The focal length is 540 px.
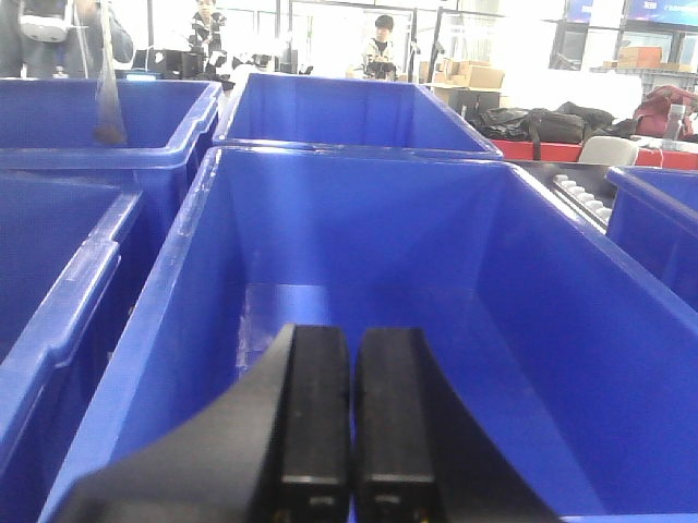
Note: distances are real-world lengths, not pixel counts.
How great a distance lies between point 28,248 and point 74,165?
8.8 centimetres

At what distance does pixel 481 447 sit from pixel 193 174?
512mm

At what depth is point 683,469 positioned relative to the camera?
13.29 inches

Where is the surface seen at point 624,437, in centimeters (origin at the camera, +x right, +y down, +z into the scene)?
(20.9, 14.5, 39.3)

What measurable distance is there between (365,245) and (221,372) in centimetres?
23.1

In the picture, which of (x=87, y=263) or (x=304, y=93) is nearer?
(x=87, y=263)

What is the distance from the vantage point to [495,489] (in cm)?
7.0

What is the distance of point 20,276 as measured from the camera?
1.612 ft

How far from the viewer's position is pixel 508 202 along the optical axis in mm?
600

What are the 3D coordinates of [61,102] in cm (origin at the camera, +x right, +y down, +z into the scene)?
(-39.7, -19.7, 78.9)

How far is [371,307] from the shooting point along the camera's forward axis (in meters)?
0.627

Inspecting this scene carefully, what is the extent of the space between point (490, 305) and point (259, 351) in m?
0.276

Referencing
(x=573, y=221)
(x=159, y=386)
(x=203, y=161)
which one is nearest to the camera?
(x=159, y=386)

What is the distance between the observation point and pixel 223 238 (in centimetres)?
55.6

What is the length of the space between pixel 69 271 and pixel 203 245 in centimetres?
12.2

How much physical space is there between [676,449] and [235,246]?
445 millimetres

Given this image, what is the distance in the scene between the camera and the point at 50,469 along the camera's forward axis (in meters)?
0.289

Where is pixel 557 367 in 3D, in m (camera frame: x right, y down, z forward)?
(0.199, 0.116, 0.485)

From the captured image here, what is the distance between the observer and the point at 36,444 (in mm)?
266

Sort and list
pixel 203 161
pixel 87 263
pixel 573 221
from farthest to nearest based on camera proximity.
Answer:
pixel 203 161
pixel 573 221
pixel 87 263

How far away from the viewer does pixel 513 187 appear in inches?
23.41

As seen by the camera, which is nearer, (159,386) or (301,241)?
(159,386)
